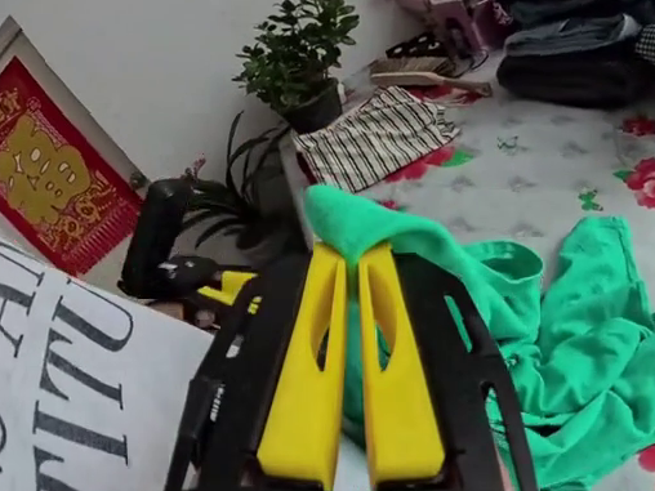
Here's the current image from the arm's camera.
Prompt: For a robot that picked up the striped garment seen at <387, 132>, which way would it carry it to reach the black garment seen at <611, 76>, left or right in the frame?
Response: right

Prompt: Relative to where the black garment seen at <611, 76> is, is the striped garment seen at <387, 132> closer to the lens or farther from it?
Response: farther

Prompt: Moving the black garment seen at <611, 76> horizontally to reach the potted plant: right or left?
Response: left

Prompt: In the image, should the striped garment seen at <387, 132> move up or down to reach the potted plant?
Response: up

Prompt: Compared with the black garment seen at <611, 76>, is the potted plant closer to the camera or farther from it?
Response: farther

